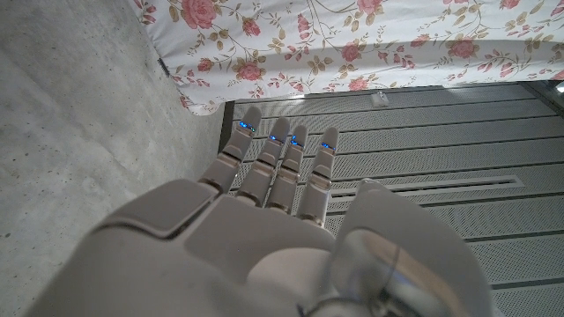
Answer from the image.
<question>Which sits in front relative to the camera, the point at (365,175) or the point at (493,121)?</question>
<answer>the point at (365,175)</answer>
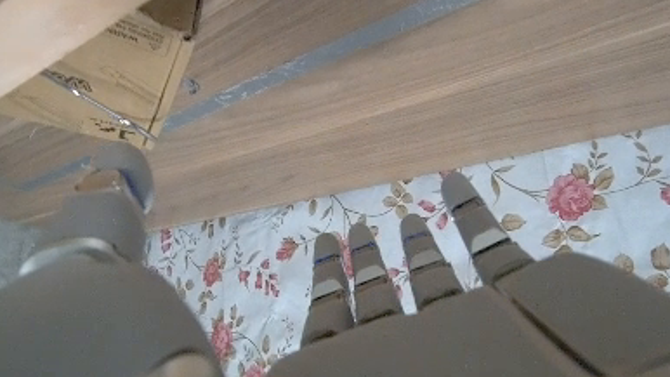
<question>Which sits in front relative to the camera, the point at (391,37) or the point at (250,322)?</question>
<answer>the point at (391,37)</answer>
